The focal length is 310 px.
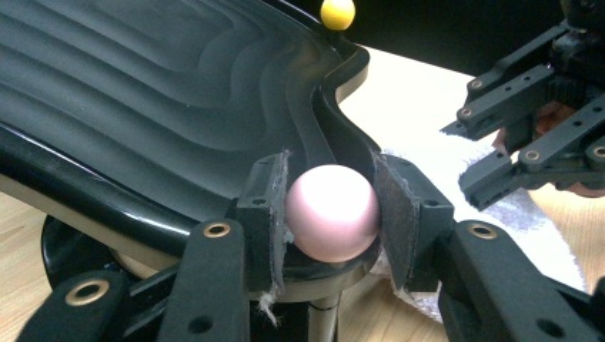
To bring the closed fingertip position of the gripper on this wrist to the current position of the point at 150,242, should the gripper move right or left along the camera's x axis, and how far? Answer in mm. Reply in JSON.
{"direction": "left", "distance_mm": 58}

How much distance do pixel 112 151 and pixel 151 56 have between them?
0.271 ft

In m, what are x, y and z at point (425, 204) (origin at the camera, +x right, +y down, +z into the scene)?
(0.028, 0.007, 0.069)

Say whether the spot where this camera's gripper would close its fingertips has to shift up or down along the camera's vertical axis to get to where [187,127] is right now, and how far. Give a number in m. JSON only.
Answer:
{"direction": "up", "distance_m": 0.030}

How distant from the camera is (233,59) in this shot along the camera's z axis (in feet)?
0.713

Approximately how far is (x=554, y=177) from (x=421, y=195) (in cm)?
10.2

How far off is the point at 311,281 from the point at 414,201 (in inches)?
1.73

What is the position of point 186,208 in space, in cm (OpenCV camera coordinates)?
(-4.5, 1.4, 11.8)

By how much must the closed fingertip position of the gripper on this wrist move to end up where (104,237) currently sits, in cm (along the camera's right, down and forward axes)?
(-8.4, 1.7, 0.2)

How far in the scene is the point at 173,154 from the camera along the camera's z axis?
0.474 ft

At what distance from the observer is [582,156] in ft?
0.426

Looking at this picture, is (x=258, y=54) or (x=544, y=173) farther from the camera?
(x=258, y=54)

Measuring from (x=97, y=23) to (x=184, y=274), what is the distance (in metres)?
0.196

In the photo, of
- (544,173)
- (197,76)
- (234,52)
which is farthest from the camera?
(234,52)

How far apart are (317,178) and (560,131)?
11.5 cm

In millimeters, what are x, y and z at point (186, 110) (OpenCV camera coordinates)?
(-63, -33, 167)

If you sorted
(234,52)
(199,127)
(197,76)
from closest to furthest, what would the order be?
(199,127), (197,76), (234,52)

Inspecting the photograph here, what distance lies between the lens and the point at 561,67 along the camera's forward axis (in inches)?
5.98

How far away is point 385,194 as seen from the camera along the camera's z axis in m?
0.090

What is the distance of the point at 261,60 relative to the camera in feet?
0.762

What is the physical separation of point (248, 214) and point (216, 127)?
0.350 ft

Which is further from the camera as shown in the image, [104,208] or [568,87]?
[568,87]

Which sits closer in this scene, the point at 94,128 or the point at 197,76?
the point at 94,128

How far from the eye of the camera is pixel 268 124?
0.607 feet

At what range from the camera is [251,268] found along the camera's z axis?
0.247ft

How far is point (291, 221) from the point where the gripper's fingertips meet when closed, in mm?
26

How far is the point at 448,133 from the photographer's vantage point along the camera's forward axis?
16.1 centimetres
